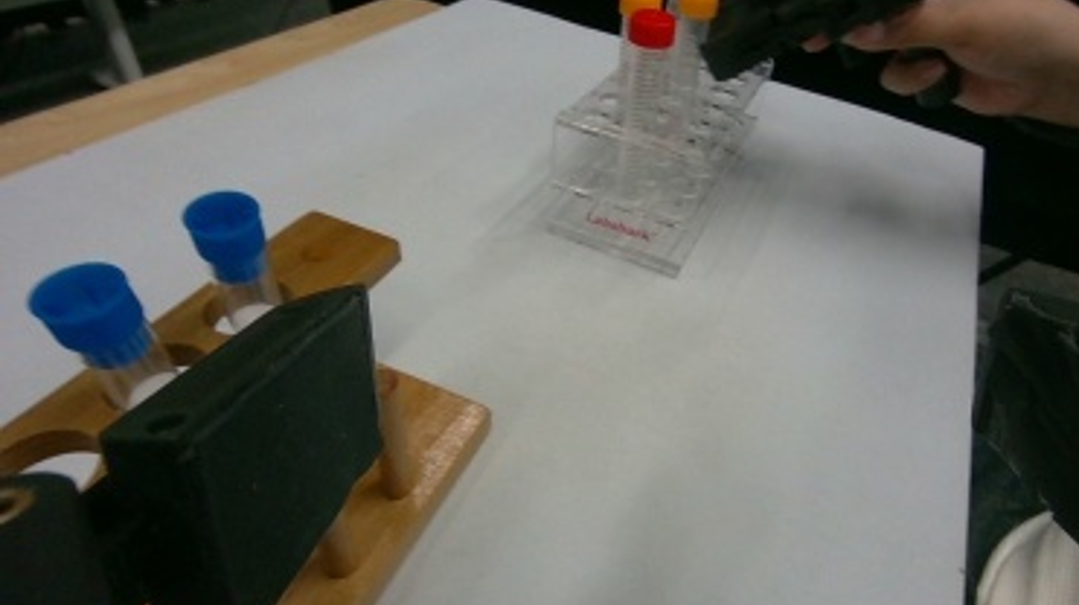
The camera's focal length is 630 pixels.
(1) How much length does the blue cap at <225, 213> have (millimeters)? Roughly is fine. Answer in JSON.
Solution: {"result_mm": 21}
